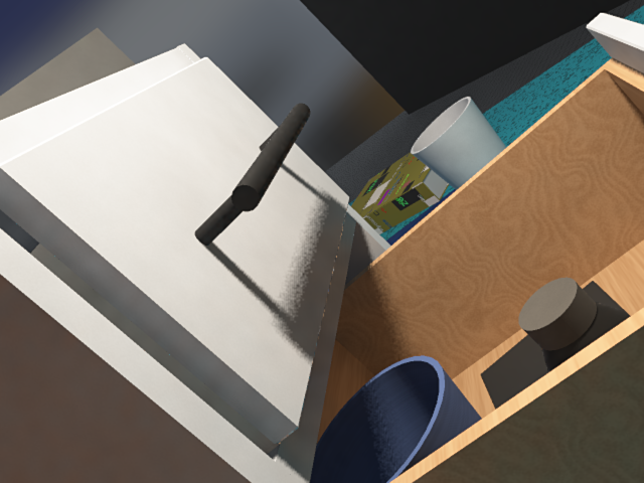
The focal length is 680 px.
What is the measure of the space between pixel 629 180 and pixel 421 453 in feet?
0.832

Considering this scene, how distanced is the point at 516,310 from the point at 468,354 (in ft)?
0.159

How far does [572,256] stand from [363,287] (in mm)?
142

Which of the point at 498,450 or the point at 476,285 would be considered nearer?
the point at 498,450

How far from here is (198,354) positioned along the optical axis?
0.233 meters

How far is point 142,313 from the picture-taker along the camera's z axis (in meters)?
0.230

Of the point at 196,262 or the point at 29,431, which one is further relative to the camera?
the point at 196,262

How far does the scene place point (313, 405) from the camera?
28.1 centimetres

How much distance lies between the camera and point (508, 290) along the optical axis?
471mm

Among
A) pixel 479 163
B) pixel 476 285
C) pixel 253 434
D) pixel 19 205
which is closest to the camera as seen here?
pixel 19 205

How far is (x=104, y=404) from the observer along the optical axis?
21.6 centimetres

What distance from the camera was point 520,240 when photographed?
17.95 inches

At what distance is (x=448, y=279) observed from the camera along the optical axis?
47.3cm

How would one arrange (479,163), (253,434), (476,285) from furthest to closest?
(479,163), (476,285), (253,434)

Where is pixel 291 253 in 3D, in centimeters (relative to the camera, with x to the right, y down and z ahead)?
(-1.5, 0.6, 33.5)

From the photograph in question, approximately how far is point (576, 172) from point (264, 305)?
0.251 m

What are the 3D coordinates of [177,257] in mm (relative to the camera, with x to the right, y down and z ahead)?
(-54, 6, 256)

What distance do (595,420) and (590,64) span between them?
0.722 metres

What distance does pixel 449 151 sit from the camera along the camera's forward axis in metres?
0.678

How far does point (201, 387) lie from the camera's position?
24.1 centimetres

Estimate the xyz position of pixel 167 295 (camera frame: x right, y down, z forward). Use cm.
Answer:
(-5.3, 1.9, 23.5)

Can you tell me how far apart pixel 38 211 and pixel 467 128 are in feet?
1.709

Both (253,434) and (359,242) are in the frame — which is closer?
(253,434)
